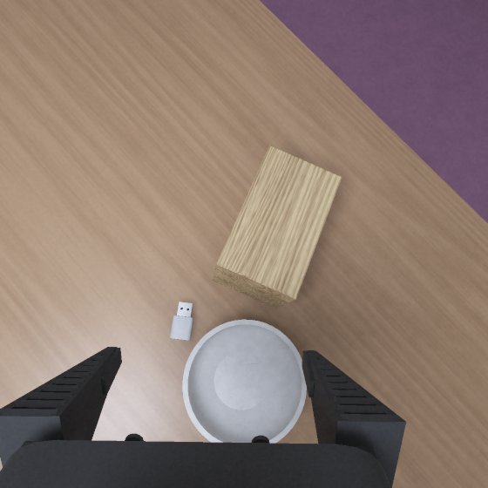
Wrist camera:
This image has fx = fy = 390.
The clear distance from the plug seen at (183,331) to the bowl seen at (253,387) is 15 millimetres.
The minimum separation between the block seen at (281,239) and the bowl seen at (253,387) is 19 millimetres.
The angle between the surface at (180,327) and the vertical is 90°.
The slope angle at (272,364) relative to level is 31°.
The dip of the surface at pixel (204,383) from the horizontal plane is 34°.
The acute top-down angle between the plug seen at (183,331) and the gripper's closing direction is 84°.
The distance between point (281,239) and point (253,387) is 130 millimetres.
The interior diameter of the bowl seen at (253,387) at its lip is 89 millimetres.
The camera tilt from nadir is 16°.
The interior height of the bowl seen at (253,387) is 27 millimetres.
